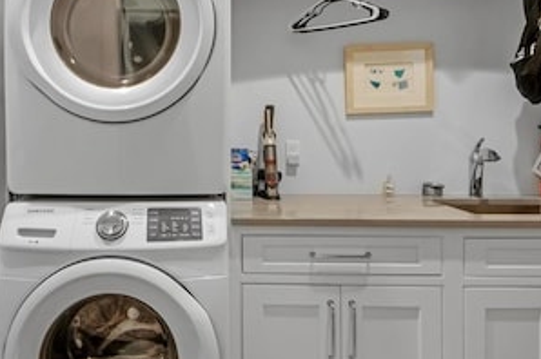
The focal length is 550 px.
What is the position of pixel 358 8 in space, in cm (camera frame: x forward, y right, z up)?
(247, 38, 77)

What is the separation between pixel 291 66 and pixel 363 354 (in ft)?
4.27

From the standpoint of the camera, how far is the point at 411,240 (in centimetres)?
208

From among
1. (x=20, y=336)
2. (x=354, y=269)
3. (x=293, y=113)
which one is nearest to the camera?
(x=20, y=336)

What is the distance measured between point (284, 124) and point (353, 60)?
1.45 feet

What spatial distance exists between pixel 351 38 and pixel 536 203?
3.62 feet

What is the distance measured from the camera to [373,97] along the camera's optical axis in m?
2.65

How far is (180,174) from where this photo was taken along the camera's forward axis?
1.62 m

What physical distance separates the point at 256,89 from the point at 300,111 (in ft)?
0.77

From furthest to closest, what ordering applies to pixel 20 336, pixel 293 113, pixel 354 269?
pixel 293 113
pixel 354 269
pixel 20 336

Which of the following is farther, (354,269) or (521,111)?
(521,111)

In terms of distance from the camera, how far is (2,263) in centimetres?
148

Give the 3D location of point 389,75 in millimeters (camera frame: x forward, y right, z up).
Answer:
(2654, 549, 502)

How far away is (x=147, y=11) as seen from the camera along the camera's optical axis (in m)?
1.58

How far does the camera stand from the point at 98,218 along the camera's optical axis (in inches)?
61.1

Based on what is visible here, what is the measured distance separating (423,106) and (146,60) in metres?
1.52

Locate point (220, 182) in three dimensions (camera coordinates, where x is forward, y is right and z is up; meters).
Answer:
(1.66, -0.16, 0.00)

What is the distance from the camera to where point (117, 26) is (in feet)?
5.15

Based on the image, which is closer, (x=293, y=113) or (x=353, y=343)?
(x=353, y=343)

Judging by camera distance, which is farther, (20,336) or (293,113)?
(293,113)

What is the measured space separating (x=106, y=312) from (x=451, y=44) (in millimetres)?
2001

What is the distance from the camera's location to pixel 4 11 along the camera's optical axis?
5.19 feet

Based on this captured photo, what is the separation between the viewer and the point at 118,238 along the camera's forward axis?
4.97ft
